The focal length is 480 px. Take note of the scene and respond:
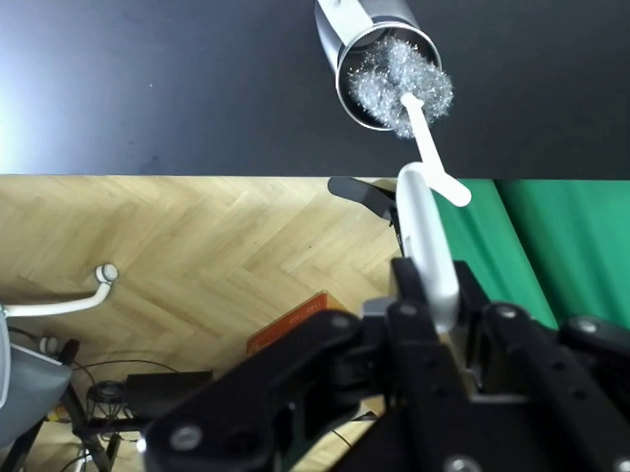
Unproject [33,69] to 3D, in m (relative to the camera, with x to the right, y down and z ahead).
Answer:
(-0.336, -0.200, 0.601)

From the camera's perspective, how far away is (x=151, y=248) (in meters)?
1.707

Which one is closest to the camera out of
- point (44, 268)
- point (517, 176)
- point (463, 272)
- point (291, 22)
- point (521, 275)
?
point (463, 272)

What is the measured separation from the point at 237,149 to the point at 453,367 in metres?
0.604

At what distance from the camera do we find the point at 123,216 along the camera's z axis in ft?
5.331

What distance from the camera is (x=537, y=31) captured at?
22.69 inches

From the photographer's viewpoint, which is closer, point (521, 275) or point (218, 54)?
point (218, 54)

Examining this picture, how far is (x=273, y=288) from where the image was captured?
1.838m

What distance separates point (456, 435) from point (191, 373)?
86.04 inches

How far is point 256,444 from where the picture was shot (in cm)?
8.6

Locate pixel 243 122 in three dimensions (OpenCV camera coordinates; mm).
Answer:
(-94, -150, 644)

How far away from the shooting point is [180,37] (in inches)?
22.81

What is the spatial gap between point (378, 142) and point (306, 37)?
0.169 m

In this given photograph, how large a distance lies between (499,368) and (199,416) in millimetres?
69

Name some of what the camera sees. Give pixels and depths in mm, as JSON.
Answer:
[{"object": "bottle brush", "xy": [420, 207], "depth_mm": 169}]

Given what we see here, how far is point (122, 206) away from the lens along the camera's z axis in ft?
5.249

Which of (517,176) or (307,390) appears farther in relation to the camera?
(517,176)

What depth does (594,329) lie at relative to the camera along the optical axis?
115 millimetres
